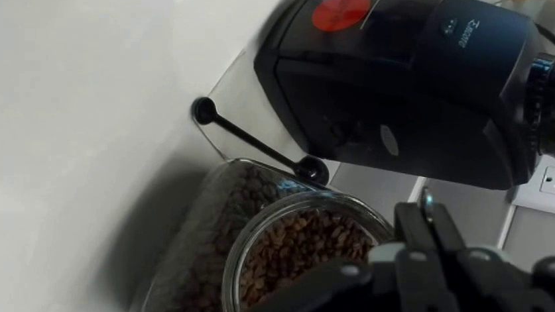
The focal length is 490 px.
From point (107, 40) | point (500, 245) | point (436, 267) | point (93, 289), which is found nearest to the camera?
point (436, 267)

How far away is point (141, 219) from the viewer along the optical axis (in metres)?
0.370

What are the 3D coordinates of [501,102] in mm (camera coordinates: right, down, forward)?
(159, -38, 330)

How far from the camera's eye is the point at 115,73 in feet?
1.098

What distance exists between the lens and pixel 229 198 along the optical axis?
0.328 m

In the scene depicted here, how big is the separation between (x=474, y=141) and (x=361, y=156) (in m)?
0.124

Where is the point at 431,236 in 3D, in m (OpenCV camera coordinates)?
(0.045, 0.023, 0.137)

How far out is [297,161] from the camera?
1.675ft

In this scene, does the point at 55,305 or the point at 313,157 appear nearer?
the point at 55,305

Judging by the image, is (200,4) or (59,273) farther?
(200,4)

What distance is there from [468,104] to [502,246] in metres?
0.193

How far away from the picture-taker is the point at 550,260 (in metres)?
0.115

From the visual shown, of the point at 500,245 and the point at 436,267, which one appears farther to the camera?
the point at 500,245

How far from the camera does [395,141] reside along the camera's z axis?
408 mm

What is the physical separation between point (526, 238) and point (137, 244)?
358 mm

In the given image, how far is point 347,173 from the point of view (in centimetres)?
56.8

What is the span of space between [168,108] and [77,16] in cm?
8.7

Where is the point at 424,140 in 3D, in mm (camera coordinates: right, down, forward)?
(120, -13, 387)

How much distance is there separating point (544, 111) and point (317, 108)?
0.183 meters

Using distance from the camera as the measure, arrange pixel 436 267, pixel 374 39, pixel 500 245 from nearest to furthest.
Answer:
pixel 436 267
pixel 374 39
pixel 500 245

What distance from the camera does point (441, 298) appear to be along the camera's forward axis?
0.097 m

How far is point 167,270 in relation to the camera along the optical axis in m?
0.322

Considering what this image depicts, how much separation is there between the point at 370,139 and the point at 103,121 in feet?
0.703
